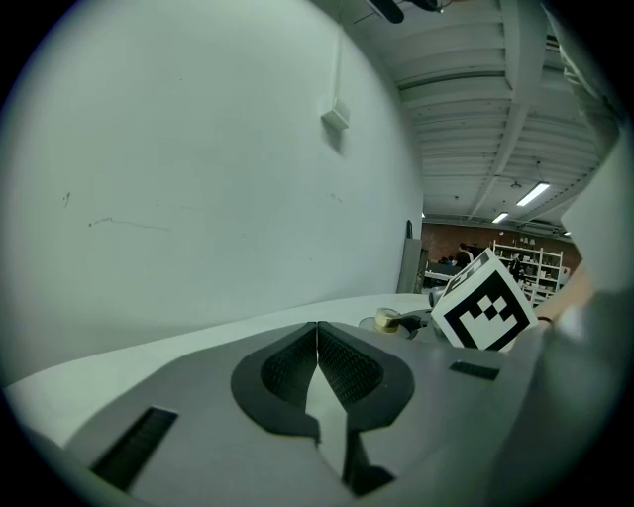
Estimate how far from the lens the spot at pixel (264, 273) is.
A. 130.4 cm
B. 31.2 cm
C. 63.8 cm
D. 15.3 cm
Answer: B. 31.2 cm
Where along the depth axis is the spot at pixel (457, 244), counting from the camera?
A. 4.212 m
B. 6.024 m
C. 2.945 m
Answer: A. 4.212 m
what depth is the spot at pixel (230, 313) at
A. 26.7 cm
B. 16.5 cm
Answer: A. 26.7 cm
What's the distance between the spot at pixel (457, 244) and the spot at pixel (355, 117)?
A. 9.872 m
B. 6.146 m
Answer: B. 6.146 m
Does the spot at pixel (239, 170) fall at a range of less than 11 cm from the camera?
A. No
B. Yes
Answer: A. No
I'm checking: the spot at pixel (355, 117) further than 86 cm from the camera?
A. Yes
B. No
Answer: B. No
